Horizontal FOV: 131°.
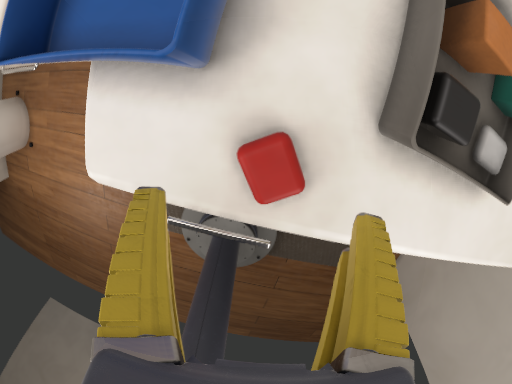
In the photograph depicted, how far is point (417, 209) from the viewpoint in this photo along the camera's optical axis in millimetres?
221

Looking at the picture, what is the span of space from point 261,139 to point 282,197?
5.5 centimetres

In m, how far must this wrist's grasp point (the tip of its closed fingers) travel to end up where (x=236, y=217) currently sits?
0.09

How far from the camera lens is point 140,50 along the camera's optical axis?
0.10m

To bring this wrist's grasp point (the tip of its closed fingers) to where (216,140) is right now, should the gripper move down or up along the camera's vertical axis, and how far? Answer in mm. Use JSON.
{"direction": "up", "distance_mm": 71}

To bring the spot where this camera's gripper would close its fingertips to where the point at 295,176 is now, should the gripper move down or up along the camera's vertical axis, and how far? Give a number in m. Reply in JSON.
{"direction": "up", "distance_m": 0.037}

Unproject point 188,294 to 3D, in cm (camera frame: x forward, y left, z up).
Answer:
(154.0, 51.9, -78.8)

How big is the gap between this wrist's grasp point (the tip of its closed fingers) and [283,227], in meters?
0.10

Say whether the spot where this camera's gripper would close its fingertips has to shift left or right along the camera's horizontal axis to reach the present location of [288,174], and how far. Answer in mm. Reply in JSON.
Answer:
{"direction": "right", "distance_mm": 25}

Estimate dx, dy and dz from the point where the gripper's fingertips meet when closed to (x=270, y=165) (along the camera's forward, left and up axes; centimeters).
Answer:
(4.0, -1.0, 4.6)

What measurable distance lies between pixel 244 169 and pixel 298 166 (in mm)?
46

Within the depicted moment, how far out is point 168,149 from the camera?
0.20m

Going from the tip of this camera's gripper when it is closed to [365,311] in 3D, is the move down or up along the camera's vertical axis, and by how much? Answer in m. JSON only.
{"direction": "down", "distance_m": 0.018}

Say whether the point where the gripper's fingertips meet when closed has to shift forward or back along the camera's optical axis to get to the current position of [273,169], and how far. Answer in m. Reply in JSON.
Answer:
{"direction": "forward", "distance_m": 0.041}

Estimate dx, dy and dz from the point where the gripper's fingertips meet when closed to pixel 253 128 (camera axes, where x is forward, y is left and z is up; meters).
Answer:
(0.047, 0.004, 0.080)

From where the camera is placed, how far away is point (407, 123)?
0.14 meters

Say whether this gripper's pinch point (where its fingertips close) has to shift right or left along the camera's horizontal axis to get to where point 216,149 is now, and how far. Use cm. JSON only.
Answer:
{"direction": "left", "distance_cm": 3.8}

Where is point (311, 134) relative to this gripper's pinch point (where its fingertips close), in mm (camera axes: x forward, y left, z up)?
(47, -48, 76)

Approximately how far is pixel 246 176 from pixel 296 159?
1.79 inches

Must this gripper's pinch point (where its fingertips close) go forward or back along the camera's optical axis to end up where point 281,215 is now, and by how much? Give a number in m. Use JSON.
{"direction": "forward", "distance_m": 0.083}
